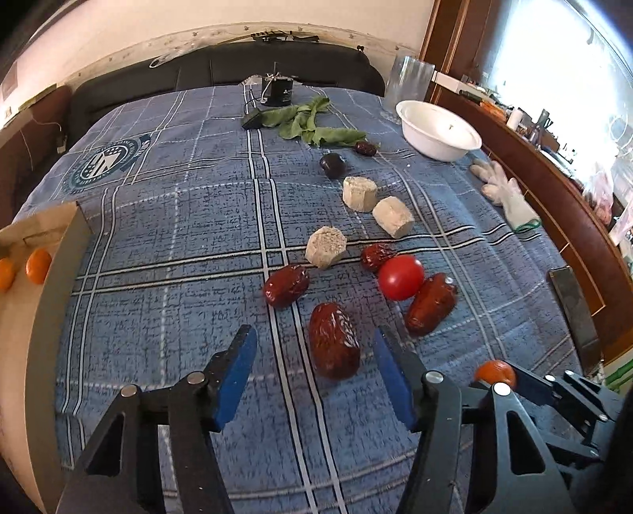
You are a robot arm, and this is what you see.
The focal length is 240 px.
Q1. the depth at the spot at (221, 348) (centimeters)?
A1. 12.6

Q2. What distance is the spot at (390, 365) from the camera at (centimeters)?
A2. 8.9

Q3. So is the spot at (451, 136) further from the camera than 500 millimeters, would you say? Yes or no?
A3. No.

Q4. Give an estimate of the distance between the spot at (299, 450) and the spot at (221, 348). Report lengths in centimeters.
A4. 7.2

